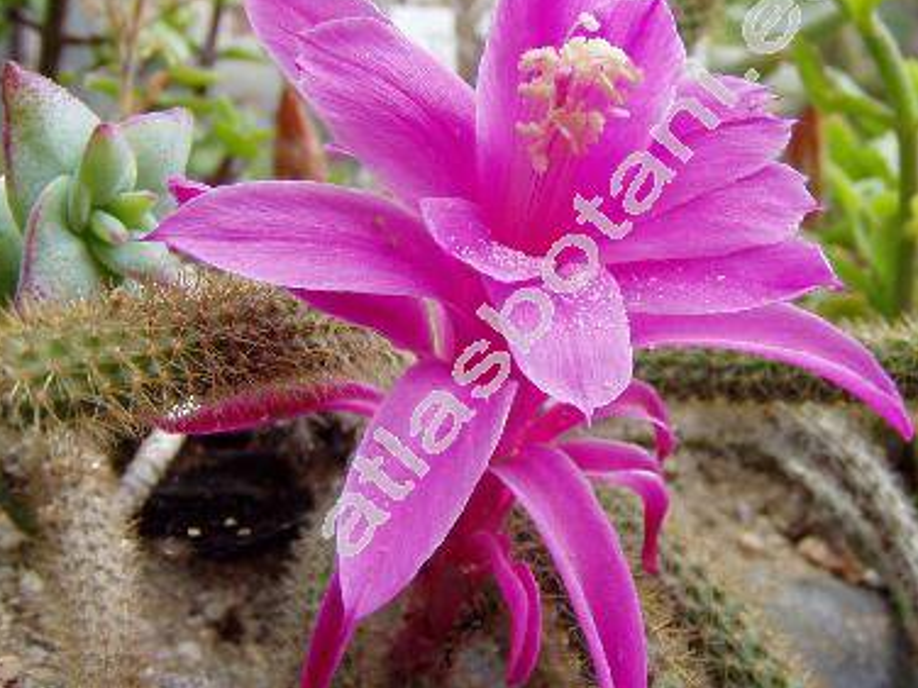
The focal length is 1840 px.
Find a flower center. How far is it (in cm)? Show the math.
Location: (572, 93)
Endpoints: (531, 159), (609, 42)
Size in pixels = sqrt((609 - 531)**2 + (159 - 42)**2) = 141 px
Physical size ~ 1.7 cm
Distance = focal length * physical size / size in pixels = 1840 * 1.7 / 141 = 22.2 cm
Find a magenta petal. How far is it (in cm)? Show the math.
Location: (311, 240)
Endpoints: (167, 218), (455, 262)
Size in pixels = sqrt((455 - 167)**2 + (262 - 218)**2) = 291 px
Physical size ~ 3.5 cm
Distance = focal length * physical size / size in pixels = 1840 * 3.5 / 291 = 22.1 cm
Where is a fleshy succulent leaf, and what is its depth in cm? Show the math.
Location: (40, 135)
Endpoints: (23, 225), (42, 76)
Size in pixels = sqrt((42 - 23)**2 + (225 - 76)**2) = 150 px
Physical size ~ 2.2 cm
Distance = focal length * physical size / size in pixels = 1840 * 2.2 / 150 = 27.0 cm
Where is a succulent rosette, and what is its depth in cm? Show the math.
Location: (86, 189)
Endpoints: (57, 84), (111, 281)
Size in pixels = sqrt((111 - 57)**2 + (281 - 84)**2) = 204 px
Physical size ~ 3.0 cm
Distance = focal length * physical size / size in pixels = 1840 * 3.0 / 204 = 27.1 cm
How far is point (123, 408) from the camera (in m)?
0.233
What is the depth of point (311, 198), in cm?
22.3
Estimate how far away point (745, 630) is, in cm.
28.3
